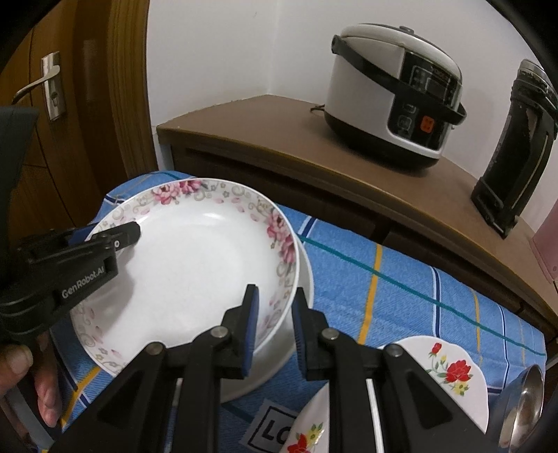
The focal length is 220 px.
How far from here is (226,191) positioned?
0.608ft

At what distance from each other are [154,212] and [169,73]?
10.26 inches

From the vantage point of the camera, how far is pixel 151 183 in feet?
0.784

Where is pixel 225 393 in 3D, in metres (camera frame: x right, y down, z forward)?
(-0.028, 0.093, 0.100)

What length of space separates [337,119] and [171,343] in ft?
1.059

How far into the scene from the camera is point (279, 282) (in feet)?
0.444

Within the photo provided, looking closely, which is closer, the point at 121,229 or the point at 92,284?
the point at 92,284

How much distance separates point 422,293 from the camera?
0.172 m

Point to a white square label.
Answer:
(270,430)

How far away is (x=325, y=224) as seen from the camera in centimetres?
22.5

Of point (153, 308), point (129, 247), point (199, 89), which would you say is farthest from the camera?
point (199, 89)

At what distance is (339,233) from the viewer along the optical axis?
217 millimetres

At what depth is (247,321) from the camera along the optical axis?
87mm

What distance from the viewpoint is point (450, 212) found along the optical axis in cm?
20.5

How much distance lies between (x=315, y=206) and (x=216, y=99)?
33.8 centimetres

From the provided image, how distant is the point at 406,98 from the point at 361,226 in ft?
0.575

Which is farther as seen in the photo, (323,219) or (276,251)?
(323,219)

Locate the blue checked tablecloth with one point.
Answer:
(400, 296)

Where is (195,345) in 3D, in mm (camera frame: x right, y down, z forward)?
(-29, 39, 68)
